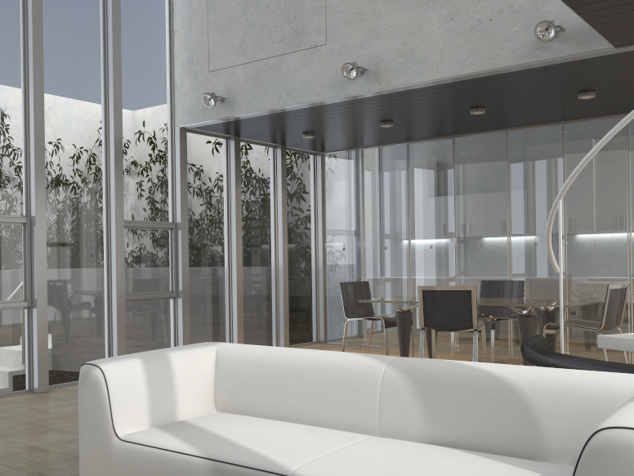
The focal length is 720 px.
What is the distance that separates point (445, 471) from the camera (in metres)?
2.67

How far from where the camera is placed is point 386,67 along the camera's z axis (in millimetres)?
6544

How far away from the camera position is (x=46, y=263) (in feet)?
22.1

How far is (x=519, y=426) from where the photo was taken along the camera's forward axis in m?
2.90

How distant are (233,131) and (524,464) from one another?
6326 mm

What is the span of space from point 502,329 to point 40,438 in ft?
18.7

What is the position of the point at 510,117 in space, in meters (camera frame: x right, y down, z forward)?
(2.09, -1.31, 8.00)

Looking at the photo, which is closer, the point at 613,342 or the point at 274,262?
the point at 613,342

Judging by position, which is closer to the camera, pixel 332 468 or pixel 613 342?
pixel 332 468

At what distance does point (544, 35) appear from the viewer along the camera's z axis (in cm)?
556

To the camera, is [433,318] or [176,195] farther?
[176,195]

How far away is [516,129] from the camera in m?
8.71

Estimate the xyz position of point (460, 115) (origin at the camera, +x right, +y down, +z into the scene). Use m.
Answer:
(1.53, -1.30, 7.85)

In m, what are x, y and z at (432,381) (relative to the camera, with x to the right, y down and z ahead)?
(0.50, 0.63, 3.17)

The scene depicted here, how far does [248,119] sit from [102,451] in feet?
16.3

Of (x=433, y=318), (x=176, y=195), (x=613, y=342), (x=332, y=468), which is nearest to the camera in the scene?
(x=332, y=468)

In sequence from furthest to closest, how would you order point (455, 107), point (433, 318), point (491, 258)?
point (491, 258) > point (455, 107) > point (433, 318)

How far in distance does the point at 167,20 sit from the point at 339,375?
5.89 metres

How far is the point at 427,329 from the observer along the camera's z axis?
810 cm

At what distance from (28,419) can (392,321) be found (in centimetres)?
396

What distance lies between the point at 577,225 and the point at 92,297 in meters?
5.32

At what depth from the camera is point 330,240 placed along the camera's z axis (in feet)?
33.5

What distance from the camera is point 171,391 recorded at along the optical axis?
3.64m
